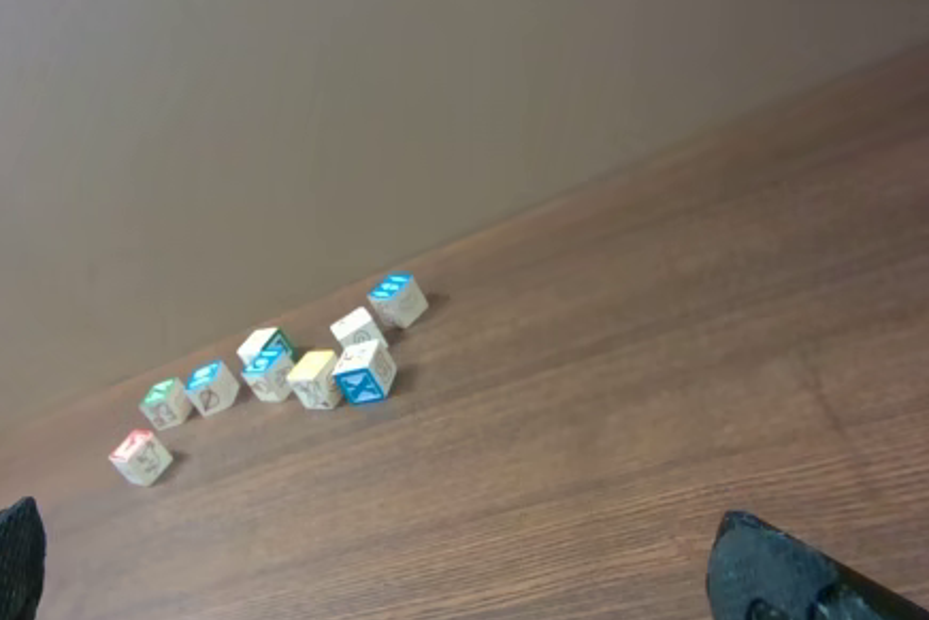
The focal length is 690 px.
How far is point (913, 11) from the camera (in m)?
0.513
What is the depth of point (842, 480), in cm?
26.5
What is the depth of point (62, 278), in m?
0.698
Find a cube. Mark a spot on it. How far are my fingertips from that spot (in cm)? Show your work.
Where the fingertips would meet: at (375, 543), depth ≈ 9.5 cm
Cube: at (367, 369), depth ≈ 46.3 cm
Ahead = object depth - fingertip depth = 46.3 - 9.5 = 36.8 cm
Right of the fingertips ≈ -0.6 cm
Down from the fingertips ≈ 1.9 cm
Straight-line distance = sqrt(ahead^2 + right^2 + down^2) = sqrt(36.8^2 + (-0.6)^2 + 1.9^2) = 36.9 cm
